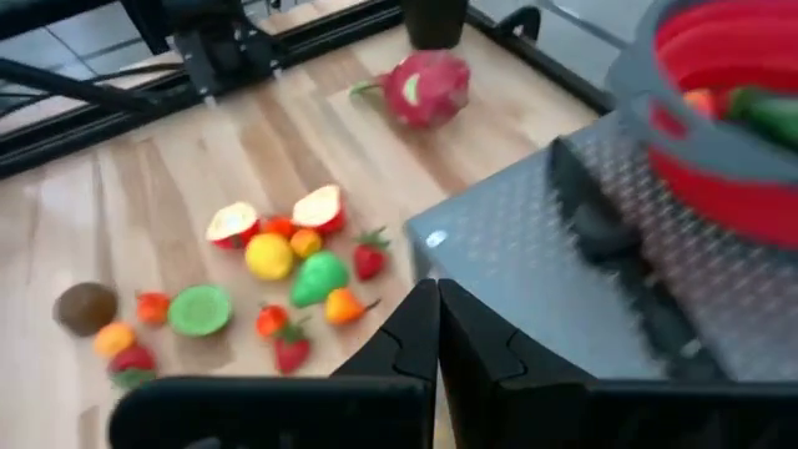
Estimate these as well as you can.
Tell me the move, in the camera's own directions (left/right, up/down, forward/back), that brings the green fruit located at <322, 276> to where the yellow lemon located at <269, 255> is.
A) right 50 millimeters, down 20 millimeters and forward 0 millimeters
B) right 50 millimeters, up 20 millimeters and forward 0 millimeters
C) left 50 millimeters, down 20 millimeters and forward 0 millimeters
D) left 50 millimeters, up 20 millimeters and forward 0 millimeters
D
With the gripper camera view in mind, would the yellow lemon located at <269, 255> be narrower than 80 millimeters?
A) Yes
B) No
A
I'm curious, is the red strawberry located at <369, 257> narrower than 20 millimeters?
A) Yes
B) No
B
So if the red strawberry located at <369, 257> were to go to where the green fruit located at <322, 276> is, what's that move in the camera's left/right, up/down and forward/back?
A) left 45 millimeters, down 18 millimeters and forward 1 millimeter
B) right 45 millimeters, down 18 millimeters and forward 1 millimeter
A
